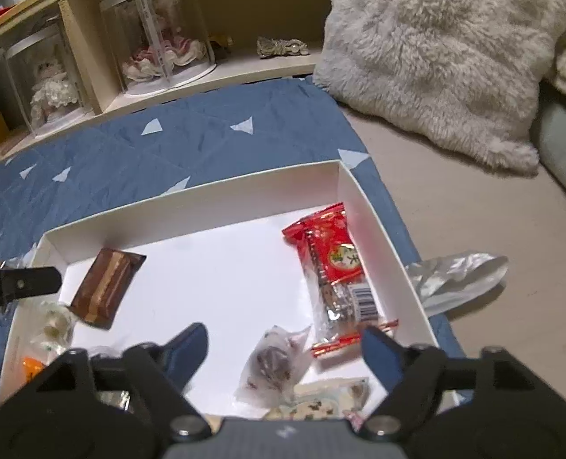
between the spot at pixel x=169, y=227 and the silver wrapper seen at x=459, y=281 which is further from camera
The spot at pixel x=169, y=227.
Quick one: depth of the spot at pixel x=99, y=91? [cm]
51.5 cm.
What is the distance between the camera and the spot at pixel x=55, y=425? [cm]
4.5 cm.
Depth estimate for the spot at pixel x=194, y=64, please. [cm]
56.3 cm.
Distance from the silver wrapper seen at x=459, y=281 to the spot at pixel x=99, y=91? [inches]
25.2 in.
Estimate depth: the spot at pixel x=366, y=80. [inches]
16.0 in.
